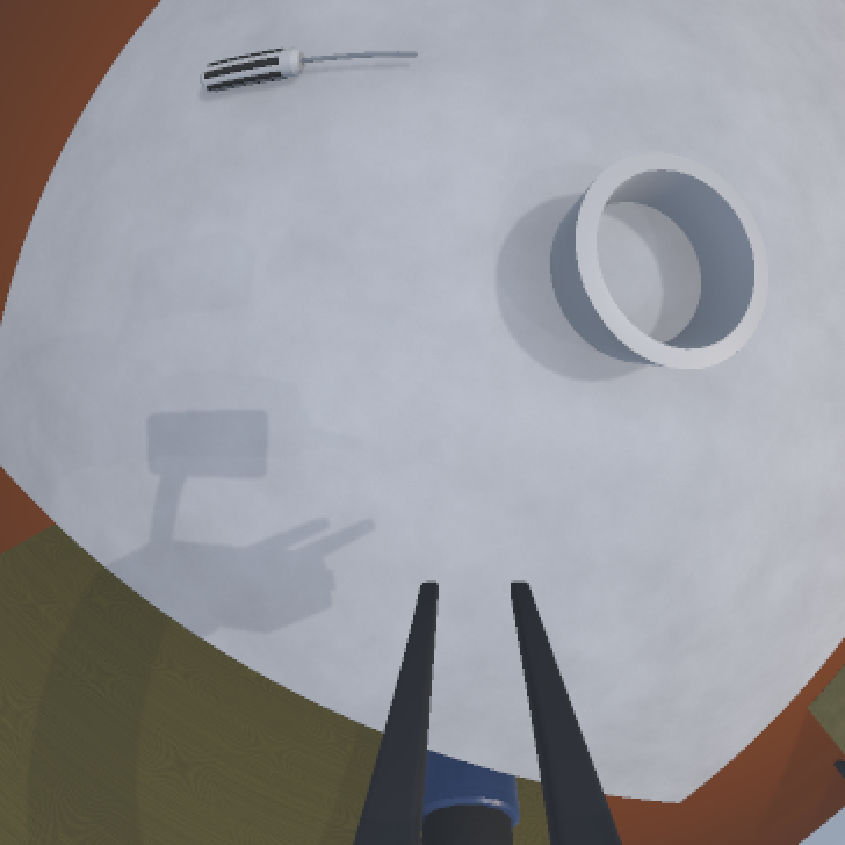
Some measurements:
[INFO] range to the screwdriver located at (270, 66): 0.15 metres
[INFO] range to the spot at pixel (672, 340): 0.20 metres
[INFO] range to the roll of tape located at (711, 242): 0.17 metres
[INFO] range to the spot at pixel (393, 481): 0.22 metres
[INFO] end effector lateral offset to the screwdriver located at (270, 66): 0.10 metres to the left
